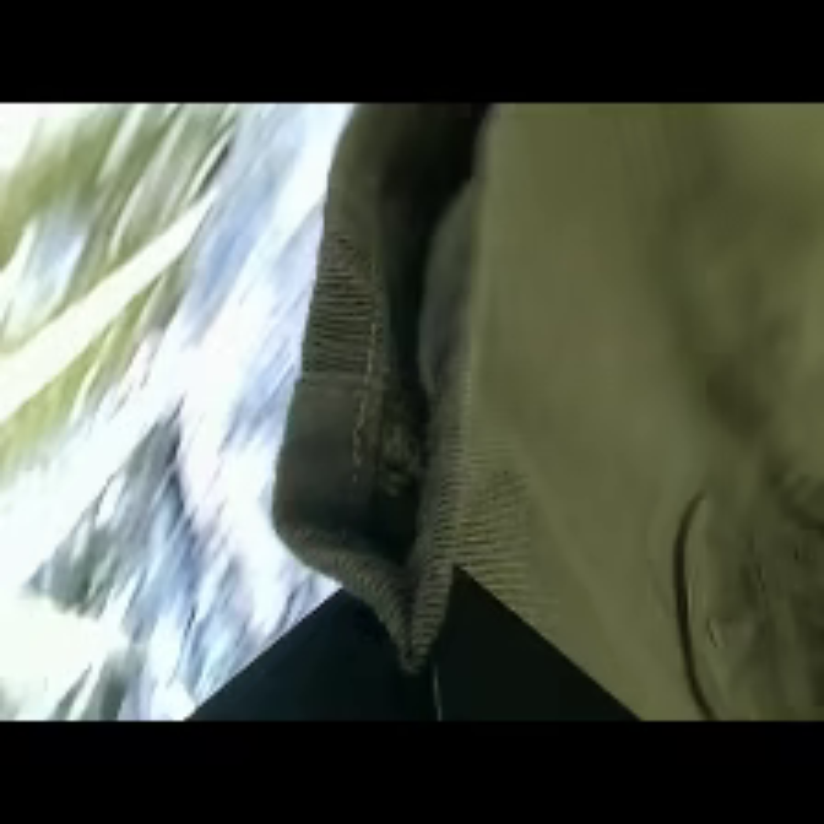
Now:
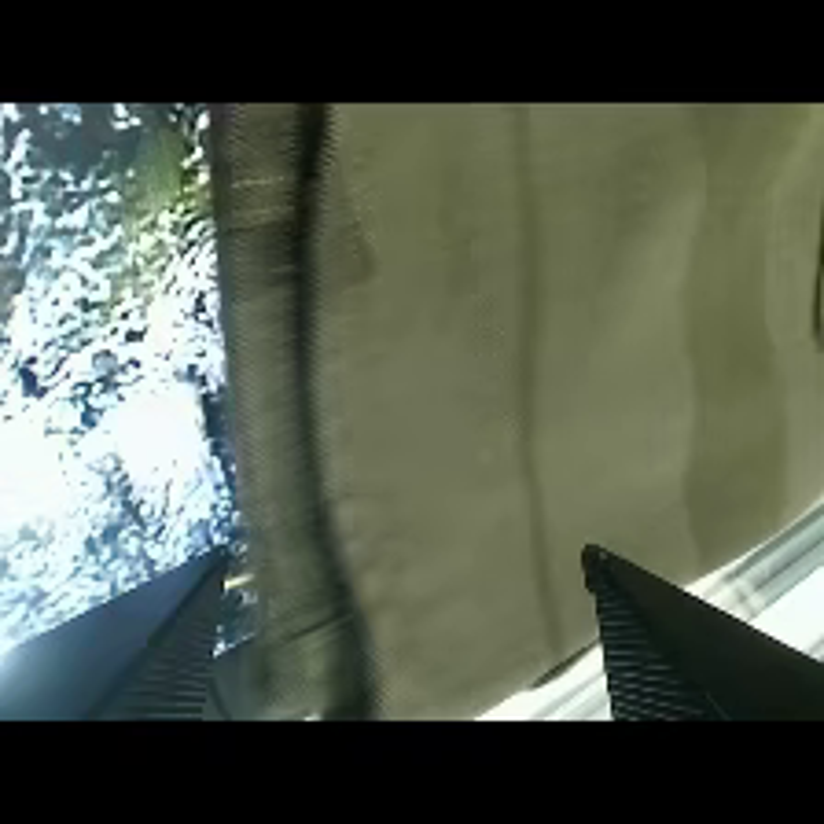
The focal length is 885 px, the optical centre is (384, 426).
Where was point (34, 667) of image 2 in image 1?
on the gripper
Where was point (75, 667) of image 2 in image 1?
on the gripper
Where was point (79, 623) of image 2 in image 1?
on the gripper
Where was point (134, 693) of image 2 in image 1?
on the gripper
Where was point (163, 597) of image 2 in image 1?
on the gripper
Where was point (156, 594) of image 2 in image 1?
on the gripper
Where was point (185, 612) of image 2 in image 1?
on the gripper
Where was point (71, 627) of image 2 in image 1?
on the gripper
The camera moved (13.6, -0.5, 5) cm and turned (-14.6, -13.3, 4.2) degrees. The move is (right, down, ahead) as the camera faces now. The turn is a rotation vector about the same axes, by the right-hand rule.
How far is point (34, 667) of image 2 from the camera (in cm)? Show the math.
In image 1: it moves with the camera, so can't triangulate
Estimated depth ≈ 10.3 cm
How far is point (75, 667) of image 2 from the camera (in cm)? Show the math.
In image 1: it moves with the camera, so can't triangulate
Estimated depth ≈ 10.3 cm
